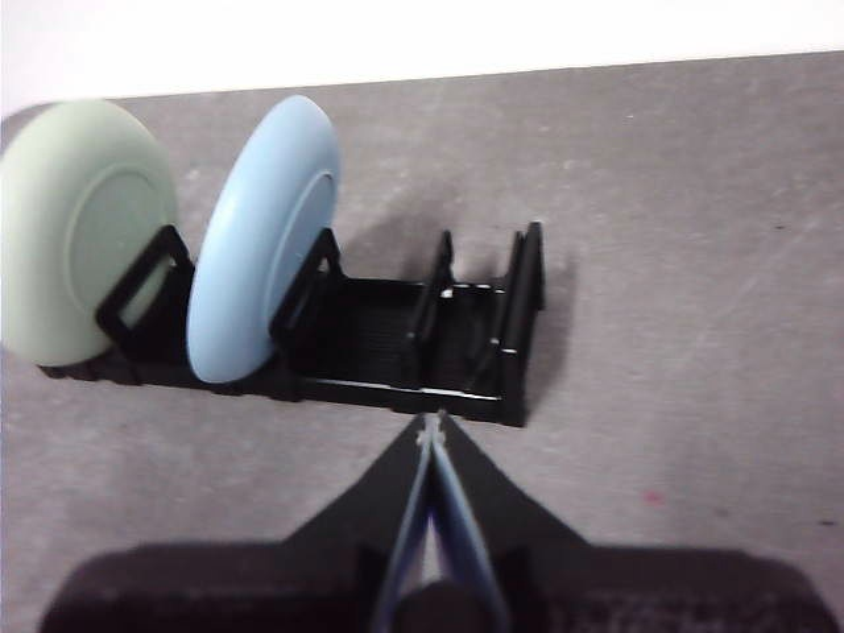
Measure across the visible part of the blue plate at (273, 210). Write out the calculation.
Actual span ~ 18.2 cm
Edges: (200, 377), (319, 110)
Apparent span = sqrt((319 - 200)**2 + (377 - 110)**2) = 292 px
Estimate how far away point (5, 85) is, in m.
0.916
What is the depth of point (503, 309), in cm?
36.7
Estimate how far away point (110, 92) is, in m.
0.893
